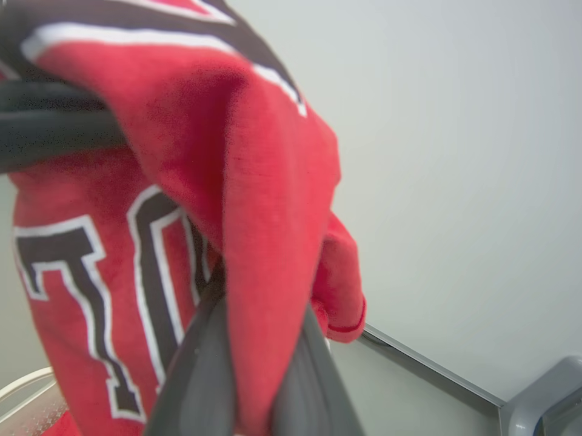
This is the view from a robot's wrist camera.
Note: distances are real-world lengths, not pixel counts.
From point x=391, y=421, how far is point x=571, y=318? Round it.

34 centimeters

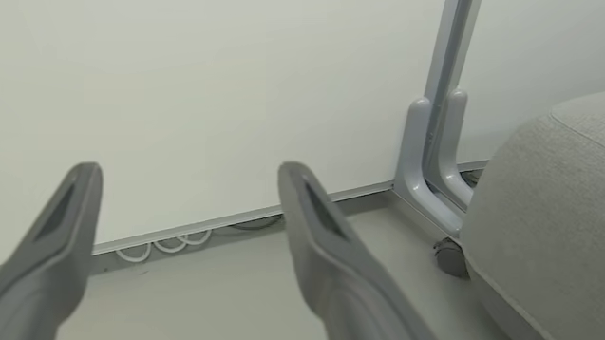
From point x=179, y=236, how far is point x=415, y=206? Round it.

42 centimeters

